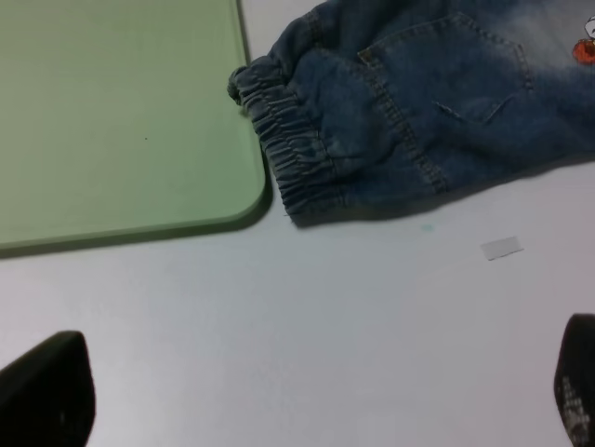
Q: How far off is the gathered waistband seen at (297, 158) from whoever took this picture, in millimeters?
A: About 396 millimeters
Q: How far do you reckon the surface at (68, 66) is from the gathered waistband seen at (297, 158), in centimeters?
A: About 21.5 centimeters
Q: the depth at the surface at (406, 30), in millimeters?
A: About 484 millimeters
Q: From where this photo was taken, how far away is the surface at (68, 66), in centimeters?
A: About 46.4 centimeters
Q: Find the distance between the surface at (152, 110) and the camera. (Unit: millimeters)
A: About 447 millimeters
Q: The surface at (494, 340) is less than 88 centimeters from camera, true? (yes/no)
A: Yes
